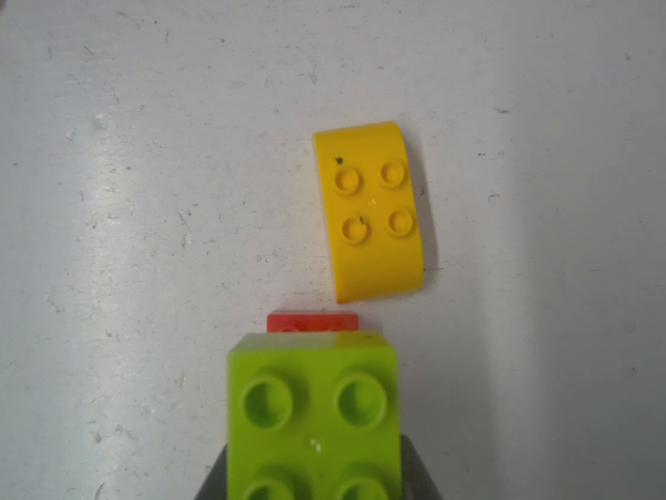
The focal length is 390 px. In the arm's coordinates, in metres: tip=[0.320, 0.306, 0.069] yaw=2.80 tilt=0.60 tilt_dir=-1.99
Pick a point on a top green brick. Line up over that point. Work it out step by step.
Top green brick: pixel (311, 400)
Going straight down, the gripper lands at: (301, 455)
Error right in the picture: about 0.000 m
Error up in the picture: about 0.019 m
Picture right, in the arm's axes = (cos(yaw), sin(yaw)) = (cos(2.80), sin(2.80)) = (-0.942, 0.335)
Picture up, in the arm's axes = (-sin(yaw), cos(yaw)) = (-0.335, -0.942)
Move = error right * picture right + error up * picture up = 0.000 * (-0.942, 0.335) + 0.019 * (-0.335, -0.942) = (-0.006, -0.018) m
Target = tip + move = (0.320, 0.306) + (-0.006, -0.018) = (0.314, 0.288) m
Distance to move = sqrt((-0.006)^2 + (-0.018)^2) = 0.019 m
Lined up already (within 0.02 m)? 0.019 < 0.02, so yes
